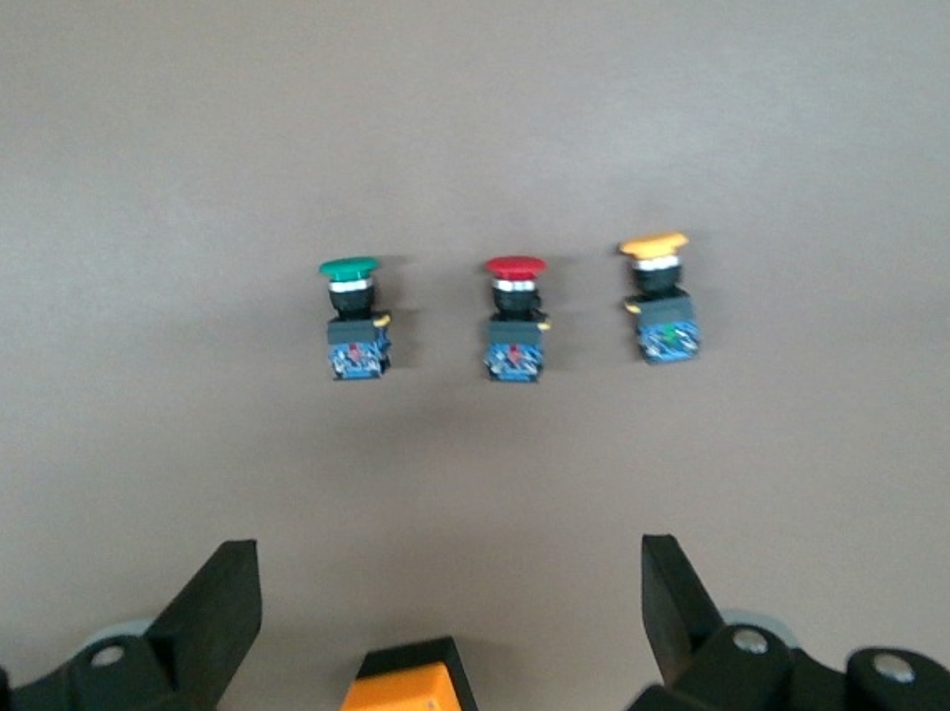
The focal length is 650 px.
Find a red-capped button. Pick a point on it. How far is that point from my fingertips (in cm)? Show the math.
Where the fingertips would meet: at (450, 548), depth ≈ 16.4 cm
Red-capped button: at (510, 268), depth ≈ 40.0 cm
Ahead = object depth - fingertip depth = 40.0 - 16.4 = 23.6 cm
Right of the fingertips ≈ 2.1 cm
Down from the fingertips ≈ -8.7 cm
Total distance = √(ahead² + right² + down²) = √(23.6² + 2.1² + (-8.7)²) = 25.2 cm
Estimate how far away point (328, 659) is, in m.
0.49
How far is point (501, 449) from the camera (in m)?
0.45
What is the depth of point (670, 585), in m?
0.12
